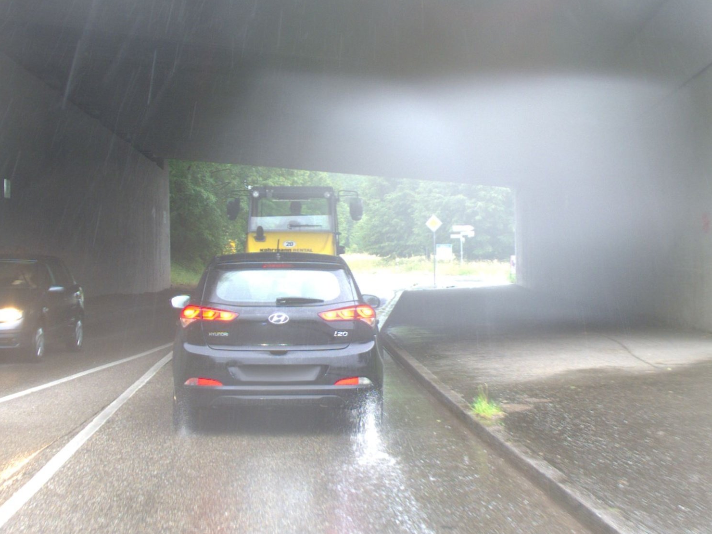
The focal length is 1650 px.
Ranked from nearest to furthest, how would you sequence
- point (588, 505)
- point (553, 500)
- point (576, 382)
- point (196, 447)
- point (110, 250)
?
point (588, 505), point (553, 500), point (196, 447), point (576, 382), point (110, 250)

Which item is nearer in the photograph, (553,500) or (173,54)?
(553,500)

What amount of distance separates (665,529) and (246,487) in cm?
311

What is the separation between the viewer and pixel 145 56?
42474 millimetres

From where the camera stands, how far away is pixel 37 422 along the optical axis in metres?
14.1

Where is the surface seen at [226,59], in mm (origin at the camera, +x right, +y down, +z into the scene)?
(-3435, -5451, 43665)

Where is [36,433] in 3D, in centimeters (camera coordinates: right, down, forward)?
(-256, 133, 1320)

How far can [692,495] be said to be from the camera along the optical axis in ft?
30.1

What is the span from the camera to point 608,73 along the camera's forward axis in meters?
41.1

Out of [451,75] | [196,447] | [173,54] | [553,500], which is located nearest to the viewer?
[553,500]

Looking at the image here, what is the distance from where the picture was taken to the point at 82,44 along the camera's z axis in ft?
136

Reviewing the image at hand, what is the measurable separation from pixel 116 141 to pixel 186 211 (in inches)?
782

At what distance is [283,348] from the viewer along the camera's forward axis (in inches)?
499

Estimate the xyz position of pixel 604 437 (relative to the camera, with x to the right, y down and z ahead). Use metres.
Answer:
(1.79, 1.22, 11.90)

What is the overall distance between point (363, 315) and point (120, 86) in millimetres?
34921

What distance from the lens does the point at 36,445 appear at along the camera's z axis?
40.9 feet

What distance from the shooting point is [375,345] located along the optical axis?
12721 millimetres

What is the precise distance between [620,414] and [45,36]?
30022mm

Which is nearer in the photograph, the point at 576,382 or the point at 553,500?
the point at 553,500

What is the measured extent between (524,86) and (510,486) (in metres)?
38.2

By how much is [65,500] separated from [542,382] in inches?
308

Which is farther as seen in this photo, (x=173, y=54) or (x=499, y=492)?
(x=173, y=54)

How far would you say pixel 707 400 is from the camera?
47.4ft
